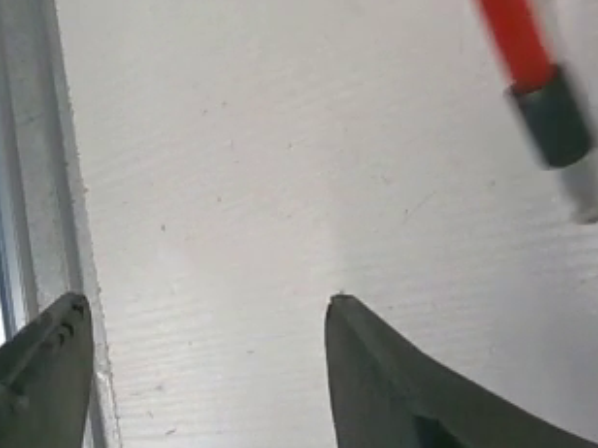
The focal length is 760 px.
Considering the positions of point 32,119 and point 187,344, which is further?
point 32,119

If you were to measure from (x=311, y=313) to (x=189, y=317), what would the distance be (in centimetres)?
5.4

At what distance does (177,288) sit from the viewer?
305 millimetres

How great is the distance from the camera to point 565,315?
0.784 feet

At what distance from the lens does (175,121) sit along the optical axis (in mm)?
308

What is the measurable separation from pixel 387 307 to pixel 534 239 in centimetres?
5.3

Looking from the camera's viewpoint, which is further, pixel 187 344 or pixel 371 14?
pixel 187 344

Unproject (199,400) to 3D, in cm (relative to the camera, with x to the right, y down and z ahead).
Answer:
(-4.0, 7.0, 29.7)

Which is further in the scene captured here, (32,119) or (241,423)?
(32,119)

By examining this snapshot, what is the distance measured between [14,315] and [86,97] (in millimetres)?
111

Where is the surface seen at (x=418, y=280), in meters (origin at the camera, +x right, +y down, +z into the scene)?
(0.039, 0.019, 0.260)

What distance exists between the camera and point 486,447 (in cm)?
7.8

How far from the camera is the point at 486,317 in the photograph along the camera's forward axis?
249 millimetres

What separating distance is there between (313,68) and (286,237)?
0.06 m

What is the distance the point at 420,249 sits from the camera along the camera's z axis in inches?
10.25

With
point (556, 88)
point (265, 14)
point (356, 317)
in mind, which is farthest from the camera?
point (265, 14)

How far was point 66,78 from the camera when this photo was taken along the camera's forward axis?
1.114ft

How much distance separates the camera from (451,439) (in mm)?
81

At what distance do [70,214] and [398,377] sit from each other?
26.1cm

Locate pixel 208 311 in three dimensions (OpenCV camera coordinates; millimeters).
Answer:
(-36, 35, 297)

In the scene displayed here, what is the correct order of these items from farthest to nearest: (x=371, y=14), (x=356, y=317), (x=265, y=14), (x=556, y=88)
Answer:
1. (x=265, y=14)
2. (x=371, y=14)
3. (x=556, y=88)
4. (x=356, y=317)

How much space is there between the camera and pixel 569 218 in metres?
0.24

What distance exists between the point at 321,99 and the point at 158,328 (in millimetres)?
114
